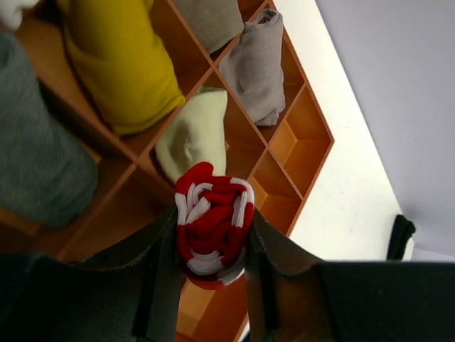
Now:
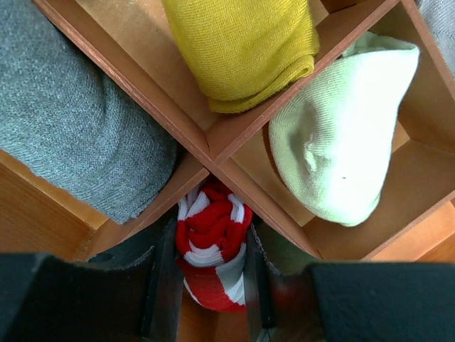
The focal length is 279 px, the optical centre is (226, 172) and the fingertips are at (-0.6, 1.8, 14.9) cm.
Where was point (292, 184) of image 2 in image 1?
[175, 179]
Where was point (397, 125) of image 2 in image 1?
[225, 133]
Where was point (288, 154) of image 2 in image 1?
[171, 158]
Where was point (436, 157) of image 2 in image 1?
[245, 150]
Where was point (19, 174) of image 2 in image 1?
out of view
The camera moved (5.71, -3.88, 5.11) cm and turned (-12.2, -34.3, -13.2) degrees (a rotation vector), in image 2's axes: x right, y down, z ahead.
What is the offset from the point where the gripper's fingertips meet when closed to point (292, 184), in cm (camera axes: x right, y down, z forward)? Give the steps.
Same point in image 1: (175, 179)
Lens distortion: small
Without the rotation = (175, 179) rotated by (12.2, 34.3, 13.2) degrees = (357, 124)
Shift in x = 357 - 292 = 65 px
Pixels from centre = 357 - 226 = 131 px
Depth = (focal length × move right - pixels from centre × move ahead) / shift = (279 × 5.71 - 131 × 5.11) / 65 = (1593.09 - 669.41) / 65 = 923.68 / 65 = 14.2 cm
Right of the camera = (x - centre x) × depth / focal length = (292 - 226) × 14.2 / 279 = 3.4 cm
Down from the camera = (y - centre y) × depth / focal length = (184 - 172) × 14.2 / 279 = 0.6 cm
From the fingertips = (right, down, depth) - fingertips = (3.4, 0.6, 14.2) - (-0.6, 1.8, 14.9) = (4.0, -1.2, -0.7) cm
Between the fingers? maybe
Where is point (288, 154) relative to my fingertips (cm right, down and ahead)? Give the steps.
Same point in image 1: (171, 158)
Lens distortion: small
Without the rotation = (171, 158) rotated by (12.2, 34.3, 13.2) degrees = (359, 100)
Shift in x = 359 - 288 = 71 px
Pixels from centre = 359 - 226 = 133 px
Depth = (focal length × move right - pixels from centre × move ahead) / shift = (279 × 5.71 - 133 × 5.11) / 71 = (1593.09 - 679.63) / 71 = 913.46 / 71 = 12.9 cm
Right of the camera = (x - centre x) × depth / focal length = (288 - 226) × 12.9 / 279 = 2.9 cm
Down from the camera = (y - centre y) × depth / focal length = (154 - 172) × 12.9 / 279 = -0.8 cm
From the fingertips = (right, down, depth) - fingertips = (2.9, -0.8, 12.9) - (-0.6, 1.8, 14.9) = (3.5, -2.6, -2.0) cm
Between the fingers? no
